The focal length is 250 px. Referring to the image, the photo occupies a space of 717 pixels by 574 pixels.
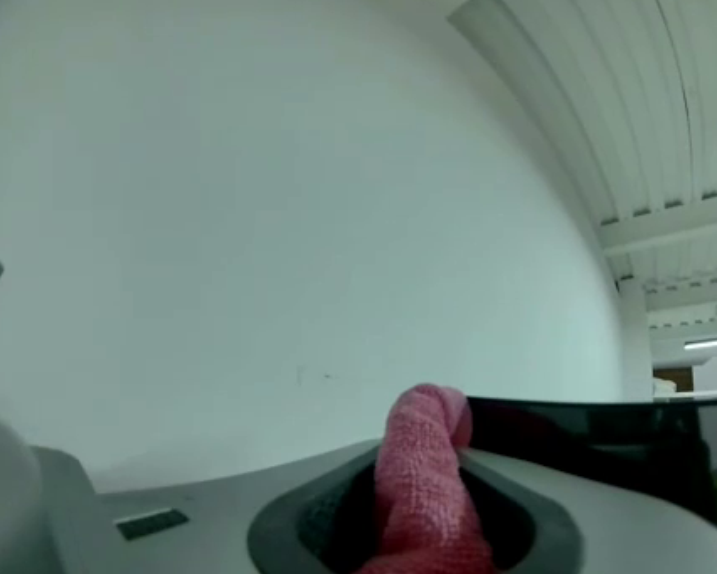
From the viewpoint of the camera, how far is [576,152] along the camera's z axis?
955 millimetres

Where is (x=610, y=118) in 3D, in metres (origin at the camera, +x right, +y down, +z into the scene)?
(1.095, -0.846, 0.717)

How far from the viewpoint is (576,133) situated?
87.2 centimetres

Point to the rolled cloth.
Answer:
(419,519)

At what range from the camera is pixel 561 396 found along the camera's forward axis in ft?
1.704

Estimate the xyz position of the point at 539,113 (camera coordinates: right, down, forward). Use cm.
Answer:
(78.5, -84.8, 88.6)

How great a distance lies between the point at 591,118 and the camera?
2.527 feet

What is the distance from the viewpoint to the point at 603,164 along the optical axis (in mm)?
923

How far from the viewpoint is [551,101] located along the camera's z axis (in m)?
0.811

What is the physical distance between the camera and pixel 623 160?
0.839 m

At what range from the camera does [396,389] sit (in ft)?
0.870
